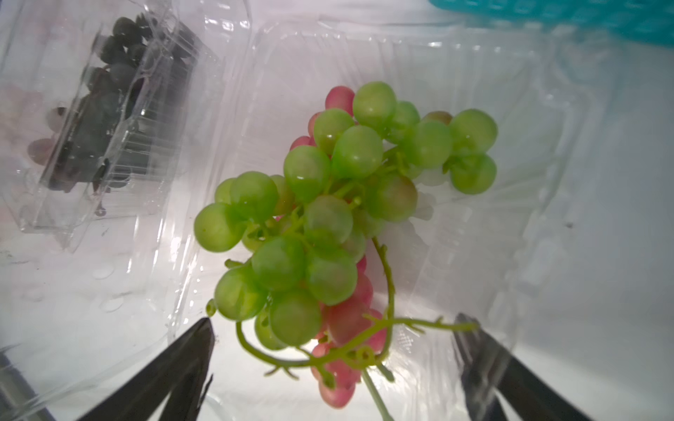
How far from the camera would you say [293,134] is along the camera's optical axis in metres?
0.162

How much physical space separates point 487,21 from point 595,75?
5.5cm

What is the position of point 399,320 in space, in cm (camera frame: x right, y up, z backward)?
(3.9, -6.2, -13.2)

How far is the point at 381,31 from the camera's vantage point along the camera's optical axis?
14.5 cm

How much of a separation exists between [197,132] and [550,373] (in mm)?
260

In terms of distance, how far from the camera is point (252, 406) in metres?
0.166

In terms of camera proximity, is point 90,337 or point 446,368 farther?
point 90,337

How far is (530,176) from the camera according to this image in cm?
11.7

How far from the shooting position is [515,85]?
121 mm

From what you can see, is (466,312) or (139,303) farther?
(139,303)

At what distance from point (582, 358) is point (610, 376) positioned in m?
0.011

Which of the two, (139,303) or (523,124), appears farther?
(139,303)

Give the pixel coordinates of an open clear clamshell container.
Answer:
(528, 109)

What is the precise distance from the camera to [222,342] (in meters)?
0.177

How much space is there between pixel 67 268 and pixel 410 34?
37.8 cm

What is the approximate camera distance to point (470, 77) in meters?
0.128

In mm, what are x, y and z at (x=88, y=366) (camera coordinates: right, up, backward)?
(-236, -151, -231)

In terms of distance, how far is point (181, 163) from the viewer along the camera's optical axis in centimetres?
19.6
